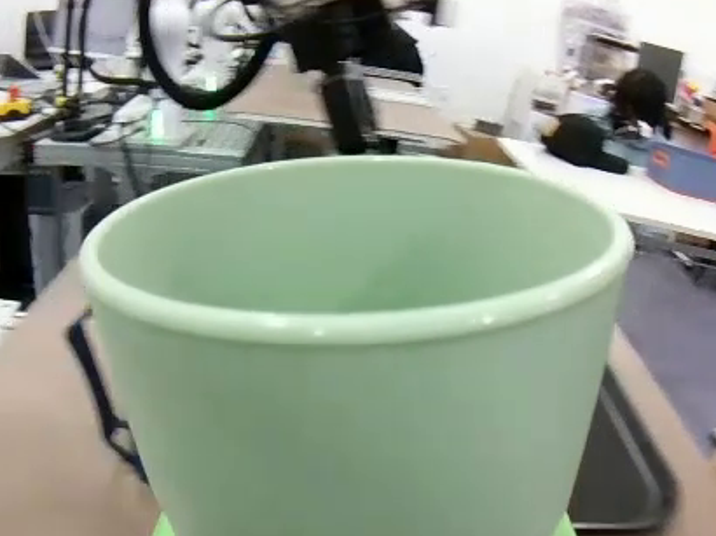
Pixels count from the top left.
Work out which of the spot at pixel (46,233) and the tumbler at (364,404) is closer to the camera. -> The tumbler at (364,404).
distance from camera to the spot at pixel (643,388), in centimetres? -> 54.8 centimetres.
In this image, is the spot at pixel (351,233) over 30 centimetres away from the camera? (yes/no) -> No.
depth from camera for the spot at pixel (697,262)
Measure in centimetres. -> 371.1 centimetres.
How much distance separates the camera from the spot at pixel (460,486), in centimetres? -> 6.8 centimetres.
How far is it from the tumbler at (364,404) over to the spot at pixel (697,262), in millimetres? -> 4267 millimetres.
